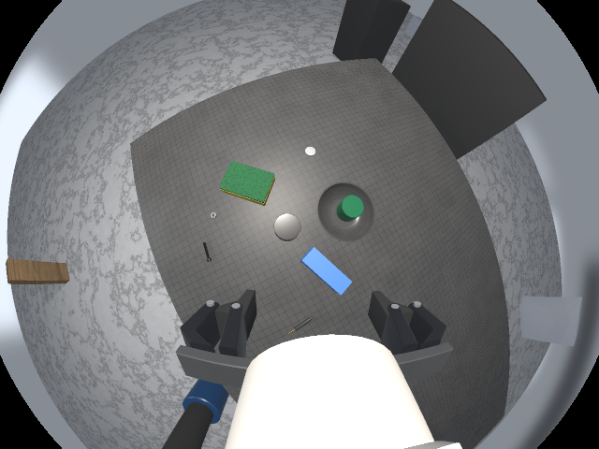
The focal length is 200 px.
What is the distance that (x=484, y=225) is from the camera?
0.425m

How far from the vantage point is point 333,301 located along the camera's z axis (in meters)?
0.358

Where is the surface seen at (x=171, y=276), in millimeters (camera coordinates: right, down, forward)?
(-252, 102, 337)

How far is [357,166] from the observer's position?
0.410 m

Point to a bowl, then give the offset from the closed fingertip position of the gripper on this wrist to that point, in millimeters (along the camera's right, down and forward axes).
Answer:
[332, 218], offset (53, -63, 257)

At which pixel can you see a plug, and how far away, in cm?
(301, 325), 33.8 cm

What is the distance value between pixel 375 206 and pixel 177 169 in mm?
430

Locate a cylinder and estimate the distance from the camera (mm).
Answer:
(286,227), 349 mm

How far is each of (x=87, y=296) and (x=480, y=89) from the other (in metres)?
2.971

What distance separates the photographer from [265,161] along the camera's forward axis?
39.3 cm

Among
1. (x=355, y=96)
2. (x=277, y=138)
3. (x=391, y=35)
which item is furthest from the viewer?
(x=391, y=35)

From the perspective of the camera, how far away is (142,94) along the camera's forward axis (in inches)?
48.86

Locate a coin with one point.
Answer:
(310, 151)

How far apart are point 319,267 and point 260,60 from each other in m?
1.908

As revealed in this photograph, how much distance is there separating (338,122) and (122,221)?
4.911 ft

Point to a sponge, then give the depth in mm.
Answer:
(247, 182), 353 mm

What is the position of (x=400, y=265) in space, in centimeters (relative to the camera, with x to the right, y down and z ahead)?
(20.9, 8.5, 38.1)

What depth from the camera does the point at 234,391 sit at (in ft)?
1.003

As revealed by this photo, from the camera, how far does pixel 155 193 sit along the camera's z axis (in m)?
0.361

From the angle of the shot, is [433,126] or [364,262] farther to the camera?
[433,126]

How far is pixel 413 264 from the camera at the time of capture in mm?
384

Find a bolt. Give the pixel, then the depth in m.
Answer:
(207, 253), 0.347 m

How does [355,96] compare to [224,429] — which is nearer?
[355,96]
